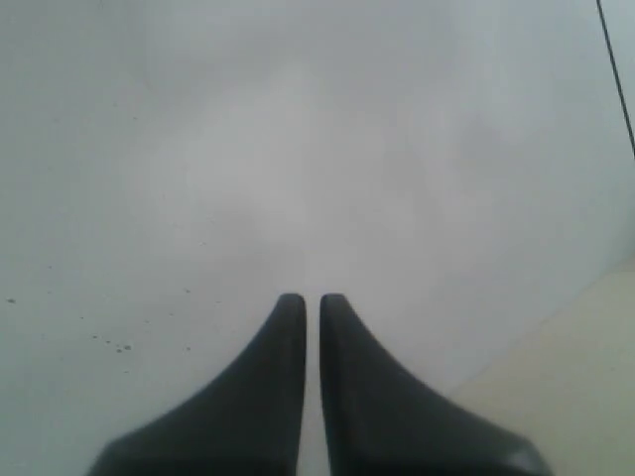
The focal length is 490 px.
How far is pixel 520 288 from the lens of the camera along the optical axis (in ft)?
2.71

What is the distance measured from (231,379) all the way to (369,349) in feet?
0.08

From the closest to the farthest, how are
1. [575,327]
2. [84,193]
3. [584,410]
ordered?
[84,193] → [584,410] → [575,327]

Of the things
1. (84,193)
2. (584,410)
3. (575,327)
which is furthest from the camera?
(575,327)

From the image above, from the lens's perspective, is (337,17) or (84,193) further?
(337,17)

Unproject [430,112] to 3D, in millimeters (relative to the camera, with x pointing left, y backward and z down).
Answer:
(-175, -749, -158)

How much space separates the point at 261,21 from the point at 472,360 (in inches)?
22.96

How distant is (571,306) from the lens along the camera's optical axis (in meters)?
0.92

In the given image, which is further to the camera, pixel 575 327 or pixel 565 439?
pixel 575 327

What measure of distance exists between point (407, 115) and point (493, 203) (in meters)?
0.22

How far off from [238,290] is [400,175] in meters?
0.29

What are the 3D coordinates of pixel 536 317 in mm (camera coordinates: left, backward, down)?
(-378, -843, 175)

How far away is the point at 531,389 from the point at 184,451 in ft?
2.61

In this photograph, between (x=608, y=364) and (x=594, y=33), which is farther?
(x=594, y=33)

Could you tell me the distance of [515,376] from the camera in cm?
77.5

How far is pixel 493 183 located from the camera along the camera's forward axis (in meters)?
0.81

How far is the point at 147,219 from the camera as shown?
537 millimetres

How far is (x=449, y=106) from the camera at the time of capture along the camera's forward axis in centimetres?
77.0

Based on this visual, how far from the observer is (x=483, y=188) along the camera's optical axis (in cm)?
79.3

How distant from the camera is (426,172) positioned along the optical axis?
735 mm

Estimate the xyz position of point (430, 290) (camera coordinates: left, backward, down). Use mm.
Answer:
(-170, -724, 110)

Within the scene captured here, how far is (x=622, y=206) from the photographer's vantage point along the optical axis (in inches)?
38.81

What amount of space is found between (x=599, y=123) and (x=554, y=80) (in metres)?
0.15
